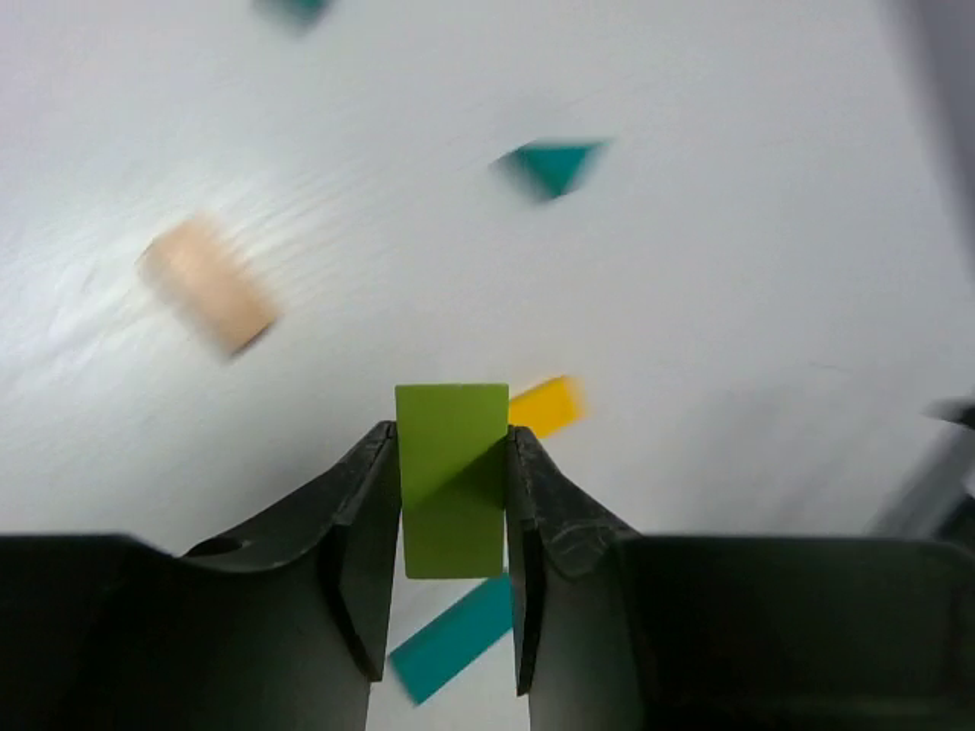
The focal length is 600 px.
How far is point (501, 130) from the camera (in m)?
0.32
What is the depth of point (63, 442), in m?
0.23
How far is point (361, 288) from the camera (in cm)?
28.4
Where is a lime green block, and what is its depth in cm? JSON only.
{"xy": [451, 427], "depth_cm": 13.5}
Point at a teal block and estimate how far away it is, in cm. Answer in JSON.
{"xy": [428, 661], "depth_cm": 28.9}
